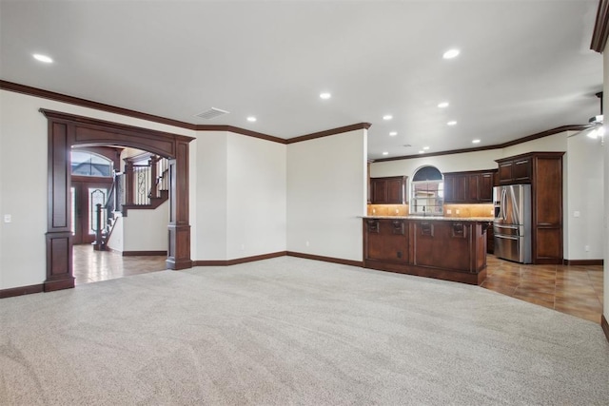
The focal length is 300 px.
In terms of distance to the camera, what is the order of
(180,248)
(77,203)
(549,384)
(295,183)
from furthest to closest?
(77,203) → (295,183) → (180,248) → (549,384)

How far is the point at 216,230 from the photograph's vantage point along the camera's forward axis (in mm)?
6352

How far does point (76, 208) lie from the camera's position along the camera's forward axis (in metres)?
10.3

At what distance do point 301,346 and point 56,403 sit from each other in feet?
5.78

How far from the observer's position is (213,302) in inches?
155

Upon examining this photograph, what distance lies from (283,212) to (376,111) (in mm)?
3429

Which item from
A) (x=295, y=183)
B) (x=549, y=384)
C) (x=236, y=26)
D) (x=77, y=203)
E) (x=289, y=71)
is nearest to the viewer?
(x=549, y=384)

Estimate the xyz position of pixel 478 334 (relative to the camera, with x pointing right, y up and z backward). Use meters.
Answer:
(1.75, -1.32, -2.98)

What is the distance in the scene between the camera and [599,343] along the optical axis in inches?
110

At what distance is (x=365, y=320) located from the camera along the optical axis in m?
3.30

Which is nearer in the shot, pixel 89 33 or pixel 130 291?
pixel 89 33

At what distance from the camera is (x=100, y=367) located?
2342mm

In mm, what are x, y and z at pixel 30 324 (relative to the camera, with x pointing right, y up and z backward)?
(-2964, -1320, -3199)

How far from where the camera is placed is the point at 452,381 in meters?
2.17

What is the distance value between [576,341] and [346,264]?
13.0 feet

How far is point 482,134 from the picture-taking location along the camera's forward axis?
7.21m

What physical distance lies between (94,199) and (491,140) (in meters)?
13.0

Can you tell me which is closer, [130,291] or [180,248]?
[130,291]

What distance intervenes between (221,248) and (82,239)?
723cm

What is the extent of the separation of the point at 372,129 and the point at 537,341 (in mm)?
5016

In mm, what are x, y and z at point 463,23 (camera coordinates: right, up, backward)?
(1521, 1716, -2818)

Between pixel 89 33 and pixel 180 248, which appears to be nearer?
pixel 89 33

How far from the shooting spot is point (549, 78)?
4027 mm
